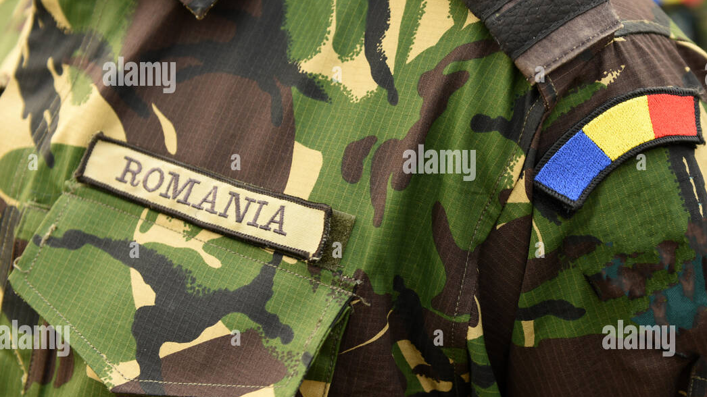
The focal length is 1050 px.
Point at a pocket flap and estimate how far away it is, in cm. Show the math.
Position in the image: (176, 302)
Edges: (23, 255), (321, 344)
Span in pixels = sqrt((321 - 23)**2 + (344 - 255)**2) = 311 px
Actual span ~ 14.3 cm
Depth = focal length * actual span / span in pixels = 1050 * 14.3 / 311 = 48.3 cm
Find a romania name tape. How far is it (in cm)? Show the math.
Position in the image: (208, 198)
Edges: (84, 158), (326, 238)
Span in pixels = sqrt((326 - 84)**2 + (238 - 158)**2) = 255 px
Actual span ~ 12.0 cm
Depth = focal length * actual span / span in pixels = 1050 * 12.0 / 255 = 49.4 cm
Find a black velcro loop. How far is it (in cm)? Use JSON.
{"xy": [545, 11], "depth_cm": 46.8}
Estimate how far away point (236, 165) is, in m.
0.491
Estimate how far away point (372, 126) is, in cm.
48.0
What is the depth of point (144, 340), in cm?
48.1
